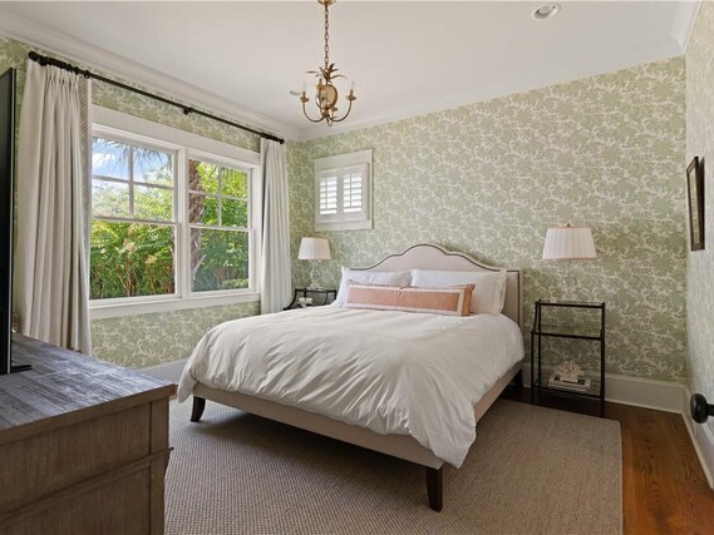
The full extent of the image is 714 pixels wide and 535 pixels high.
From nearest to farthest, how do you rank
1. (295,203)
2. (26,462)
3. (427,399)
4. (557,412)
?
(26,462)
(427,399)
(557,412)
(295,203)

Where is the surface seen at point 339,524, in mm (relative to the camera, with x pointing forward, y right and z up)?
(1677, -74, -1117)

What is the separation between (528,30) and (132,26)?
9.16ft

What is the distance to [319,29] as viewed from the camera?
272cm

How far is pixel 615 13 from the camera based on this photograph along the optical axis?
247cm

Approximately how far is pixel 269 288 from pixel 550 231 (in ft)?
9.64

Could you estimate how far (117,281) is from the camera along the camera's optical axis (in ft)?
11.2

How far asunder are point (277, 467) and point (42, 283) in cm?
208

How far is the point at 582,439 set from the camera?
2371 mm

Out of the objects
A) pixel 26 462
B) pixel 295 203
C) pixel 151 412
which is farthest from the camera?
pixel 295 203

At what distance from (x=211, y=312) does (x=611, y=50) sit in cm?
422

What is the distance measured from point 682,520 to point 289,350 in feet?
6.62

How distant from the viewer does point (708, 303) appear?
6.75ft

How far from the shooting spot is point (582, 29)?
2.66 metres

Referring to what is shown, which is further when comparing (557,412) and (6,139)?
(557,412)

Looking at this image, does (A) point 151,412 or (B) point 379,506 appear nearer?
(A) point 151,412

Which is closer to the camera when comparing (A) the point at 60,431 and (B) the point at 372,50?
(A) the point at 60,431

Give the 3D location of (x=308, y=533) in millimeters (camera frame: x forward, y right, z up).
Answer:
(1631, -203, -1120)

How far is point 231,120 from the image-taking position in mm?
4115

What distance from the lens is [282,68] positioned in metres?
3.30

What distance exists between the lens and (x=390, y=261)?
4074 mm

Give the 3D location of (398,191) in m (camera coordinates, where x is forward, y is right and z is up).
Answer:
(4.17, 0.46, 0.83)

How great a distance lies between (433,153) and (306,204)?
1.79m
